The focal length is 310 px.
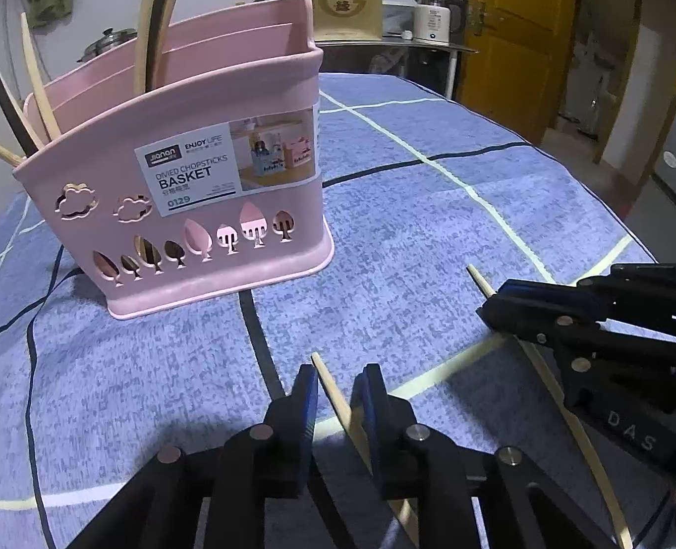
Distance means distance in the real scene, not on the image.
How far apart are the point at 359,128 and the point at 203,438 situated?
29.6cm

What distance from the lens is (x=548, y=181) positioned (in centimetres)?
22.6

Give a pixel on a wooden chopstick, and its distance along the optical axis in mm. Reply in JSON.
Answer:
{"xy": [331, 389], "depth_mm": 121}

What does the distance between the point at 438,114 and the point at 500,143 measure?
9.2 cm

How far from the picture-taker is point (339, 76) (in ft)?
1.408

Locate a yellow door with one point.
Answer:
(515, 28)

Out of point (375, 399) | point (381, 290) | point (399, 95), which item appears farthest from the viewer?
point (399, 95)

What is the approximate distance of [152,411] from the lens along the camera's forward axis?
111 millimetres

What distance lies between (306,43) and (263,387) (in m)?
0.151

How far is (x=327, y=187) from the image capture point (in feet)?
0.701

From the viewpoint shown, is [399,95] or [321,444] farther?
[399,95]

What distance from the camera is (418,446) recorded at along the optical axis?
6.9 centimetres

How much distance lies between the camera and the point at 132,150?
0.088 meters

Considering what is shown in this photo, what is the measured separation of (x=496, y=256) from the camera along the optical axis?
0.549 feet

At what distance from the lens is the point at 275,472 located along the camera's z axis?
65 millimetres

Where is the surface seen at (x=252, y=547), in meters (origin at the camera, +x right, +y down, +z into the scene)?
(-0.017, 0.051, 0.039)

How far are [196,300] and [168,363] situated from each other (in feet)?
0.123

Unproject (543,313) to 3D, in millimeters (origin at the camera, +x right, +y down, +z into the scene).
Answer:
(88, 15, 109)

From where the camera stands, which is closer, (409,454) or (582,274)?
(409,454)
